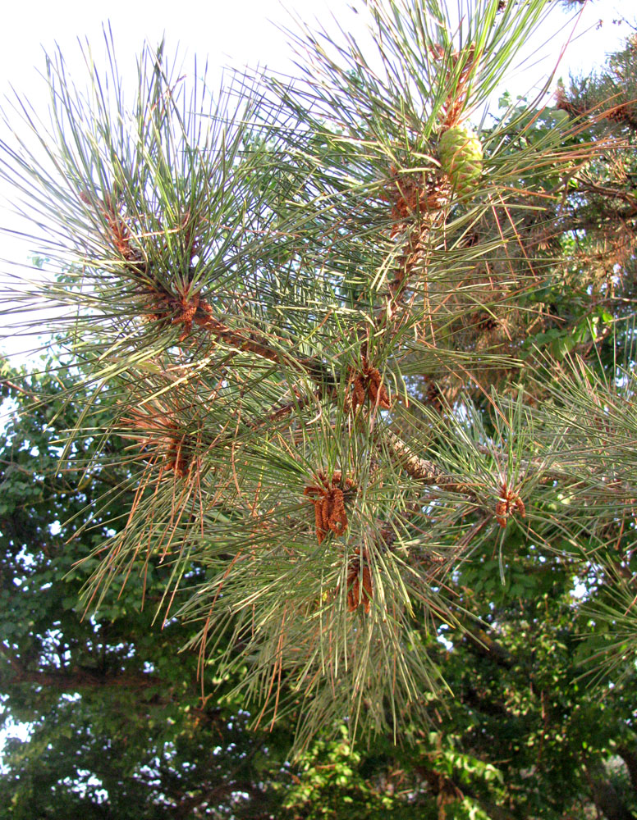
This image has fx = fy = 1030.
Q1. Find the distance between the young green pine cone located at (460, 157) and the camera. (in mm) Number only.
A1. 784

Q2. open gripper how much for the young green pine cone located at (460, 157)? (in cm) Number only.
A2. 3.2

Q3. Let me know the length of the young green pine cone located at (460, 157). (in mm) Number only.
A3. 52

